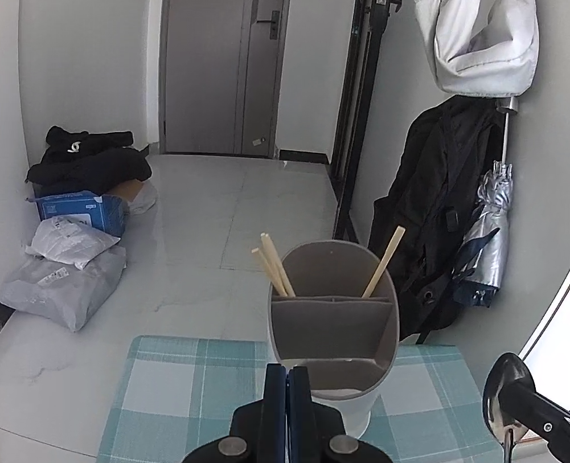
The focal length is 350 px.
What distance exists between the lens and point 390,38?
1037 mm

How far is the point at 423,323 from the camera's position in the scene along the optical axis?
0.579 meters

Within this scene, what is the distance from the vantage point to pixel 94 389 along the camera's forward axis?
29.19 inches

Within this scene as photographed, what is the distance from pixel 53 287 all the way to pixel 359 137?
1.008 metres

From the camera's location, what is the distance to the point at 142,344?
15.38 inches

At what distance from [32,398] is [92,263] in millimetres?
481

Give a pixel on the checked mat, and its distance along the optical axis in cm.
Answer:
(170, 392), 33.7 cm

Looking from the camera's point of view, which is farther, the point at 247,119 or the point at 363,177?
the point at 247,119

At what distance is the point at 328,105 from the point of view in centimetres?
234.7

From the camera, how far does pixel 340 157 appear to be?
223.2 centimetres

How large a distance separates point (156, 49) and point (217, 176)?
1039mm

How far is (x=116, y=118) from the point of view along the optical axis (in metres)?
1.819

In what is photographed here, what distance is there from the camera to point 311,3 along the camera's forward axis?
198.2 cm

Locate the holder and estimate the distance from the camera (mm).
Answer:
(332,312), 286 mm

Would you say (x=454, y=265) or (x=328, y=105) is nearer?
(x=454, y=265)

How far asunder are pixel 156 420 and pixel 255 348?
155 millimetres

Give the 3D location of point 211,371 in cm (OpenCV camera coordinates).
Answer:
(-8.5, 15.8, 37.2)

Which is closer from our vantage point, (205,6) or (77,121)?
(77,121)

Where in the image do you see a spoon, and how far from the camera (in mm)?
(494,402), 163 mm

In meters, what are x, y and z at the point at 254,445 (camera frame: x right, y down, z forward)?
(-0.008, 0.052, 0.074)
